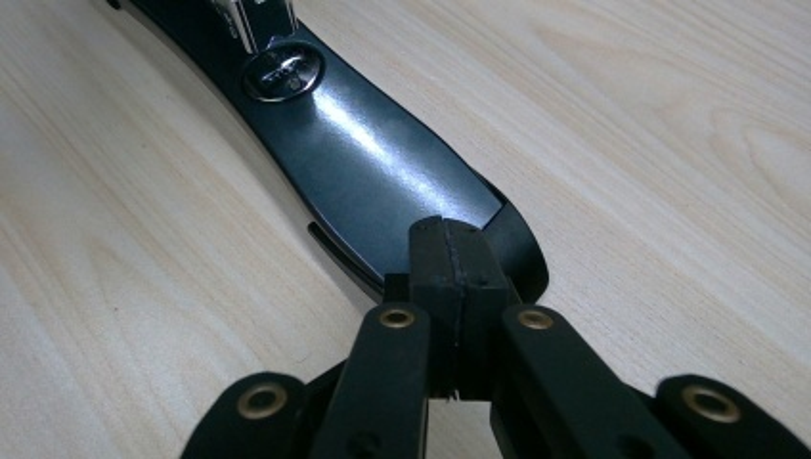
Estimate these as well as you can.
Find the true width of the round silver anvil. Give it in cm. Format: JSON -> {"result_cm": 2.6}
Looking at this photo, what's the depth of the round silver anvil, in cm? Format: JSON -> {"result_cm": 13.8}
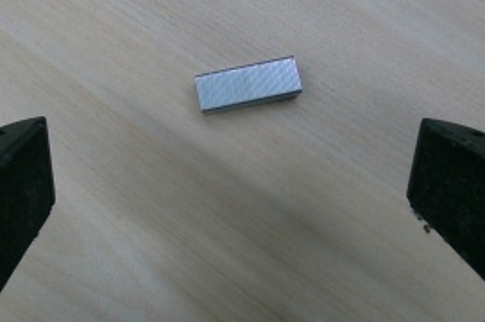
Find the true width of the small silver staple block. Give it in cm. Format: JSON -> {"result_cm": 1.3}
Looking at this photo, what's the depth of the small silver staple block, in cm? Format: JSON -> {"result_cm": 12.8}
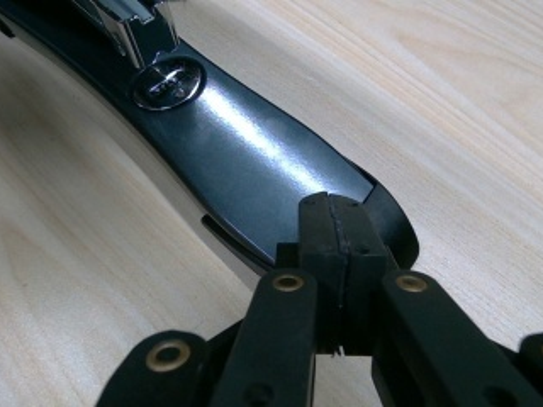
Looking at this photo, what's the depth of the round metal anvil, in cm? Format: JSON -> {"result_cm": 13.7}
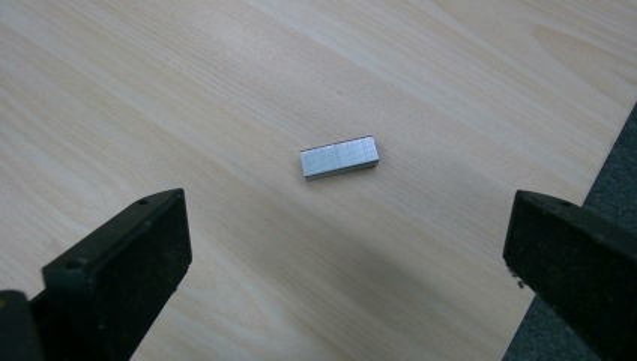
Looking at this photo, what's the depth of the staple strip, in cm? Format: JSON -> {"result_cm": 14.5}
